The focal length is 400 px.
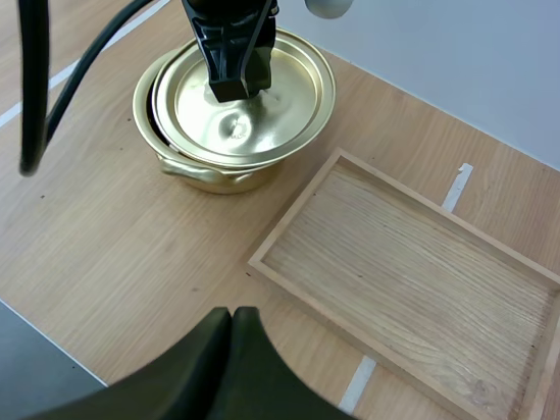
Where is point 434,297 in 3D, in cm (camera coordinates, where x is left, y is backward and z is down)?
(-14.1, -36.2, 8.0)

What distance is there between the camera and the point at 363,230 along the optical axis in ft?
1.271

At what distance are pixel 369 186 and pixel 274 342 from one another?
0.609 ft

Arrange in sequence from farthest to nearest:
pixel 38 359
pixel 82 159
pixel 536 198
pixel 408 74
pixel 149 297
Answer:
pixel 38 359 > pixel 408 74 > pixel 536 198 > pixel 82 159 > pixel 149 297

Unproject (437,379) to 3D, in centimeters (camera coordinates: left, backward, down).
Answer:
(-13.1, -32.7, 14.2)

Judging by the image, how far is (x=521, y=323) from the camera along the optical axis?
0.357 meters

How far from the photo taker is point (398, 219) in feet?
1.301

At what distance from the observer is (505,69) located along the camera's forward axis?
410 mm

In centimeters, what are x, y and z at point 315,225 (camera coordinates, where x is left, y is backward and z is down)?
(-3.4, -38.6, 1.5)

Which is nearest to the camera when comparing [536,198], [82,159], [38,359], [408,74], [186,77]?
[186,77]

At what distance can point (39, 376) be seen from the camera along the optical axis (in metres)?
0.916

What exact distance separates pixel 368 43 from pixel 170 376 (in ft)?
1.594

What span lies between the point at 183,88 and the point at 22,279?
8.76 inches

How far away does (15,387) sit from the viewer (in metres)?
0.902

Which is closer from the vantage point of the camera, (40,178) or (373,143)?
(40,178)

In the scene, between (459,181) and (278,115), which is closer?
(278,115)

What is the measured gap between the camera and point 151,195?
39.5 centimetres

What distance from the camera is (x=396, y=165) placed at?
44.0 centimetres

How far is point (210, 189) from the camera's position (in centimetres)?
38.5

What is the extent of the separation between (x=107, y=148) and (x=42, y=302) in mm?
167

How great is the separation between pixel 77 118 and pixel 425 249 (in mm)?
391

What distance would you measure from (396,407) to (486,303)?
128 mm
